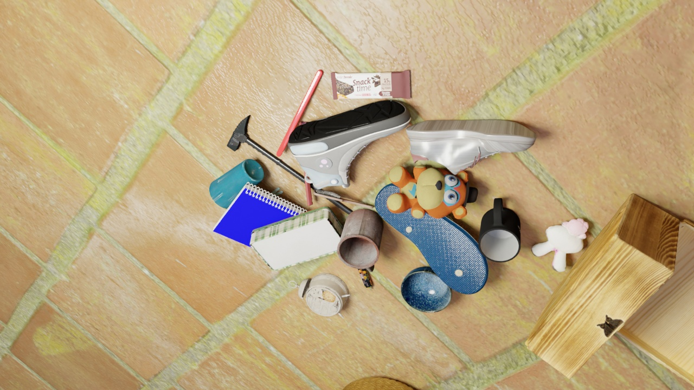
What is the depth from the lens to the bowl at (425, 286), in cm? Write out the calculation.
Opposite edges: (407, 273), (442, 309)
Physical span across the view ≈ 11.3 cm
Apparent span = √((442 - 407)² + (309 - 273)²) = 50 px
Focal length ≈ 500 px
Depth = focal length × physical span / apparent span = 500 × 11.3 / 50 = 113.0 cm
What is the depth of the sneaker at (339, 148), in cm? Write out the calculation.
Opposite edges: (289, 150), (410, 114)
Physical span across the view ≈ 25.7 cm
Apparent span = √((410 - 289)² + (150 - 114)²) = 126 px
Depth = focal length × physical span / apparent span = 500 × 25.7 / 126 = 102.0 cm
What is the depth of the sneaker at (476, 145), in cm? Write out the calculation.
Opposite edges: (409, 141), (535, 141)
Physical span across the view ≈ 23.6 cm
Apparent span = 535 - 409 = 126 px
Depth = focal length × physical span / apparent span = 500 × 23.6 / 126 = 93.7 cm
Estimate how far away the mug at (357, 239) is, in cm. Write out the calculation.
Opposite edges: (360, 209), (360, 269)
Physical span across the view ≈ 13.3 cm
Apparent span = 269 - 209 = 60 px
Depth = focal length × physical span / apparent span = 500 × 13.3 / 60 = 110.8 cm
